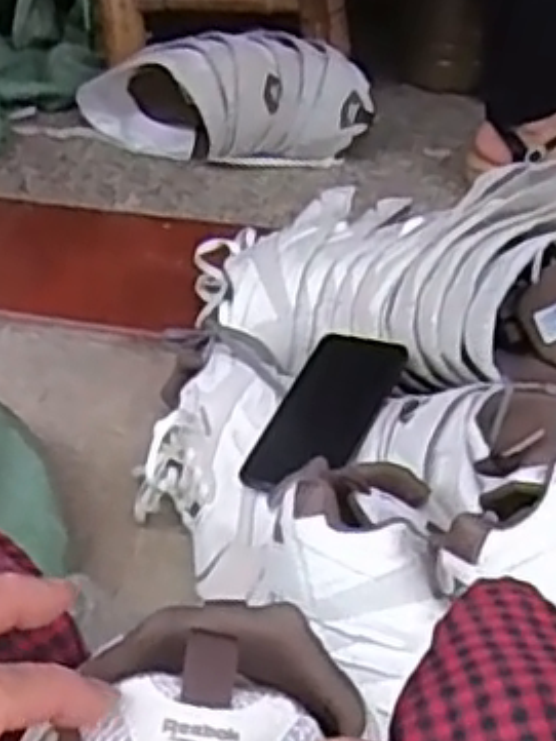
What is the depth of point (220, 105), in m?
1.298
